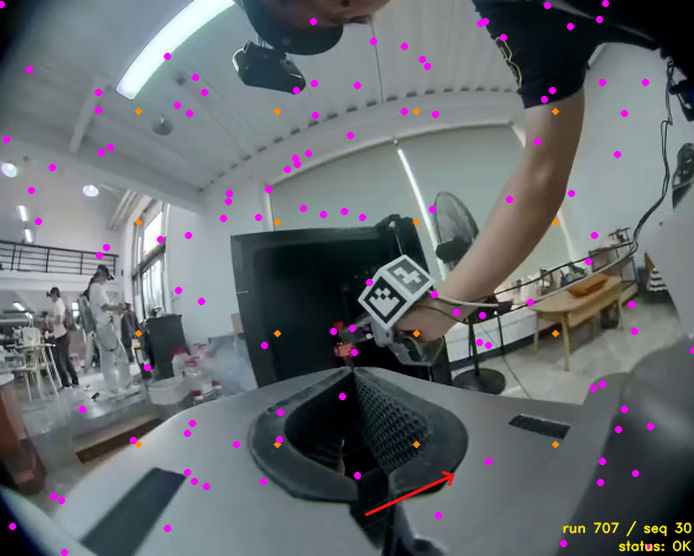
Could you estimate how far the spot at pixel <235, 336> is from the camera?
1.57 m
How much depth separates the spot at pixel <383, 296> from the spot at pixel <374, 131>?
1.59 m
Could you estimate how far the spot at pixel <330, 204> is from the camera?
2.06 m
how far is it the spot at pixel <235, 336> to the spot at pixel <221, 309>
0.79 m
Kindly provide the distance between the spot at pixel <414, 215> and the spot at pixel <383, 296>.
1.90 m
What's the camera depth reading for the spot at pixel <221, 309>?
2.09 m
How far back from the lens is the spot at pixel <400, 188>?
1.90 m
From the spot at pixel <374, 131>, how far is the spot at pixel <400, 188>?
0.84 m
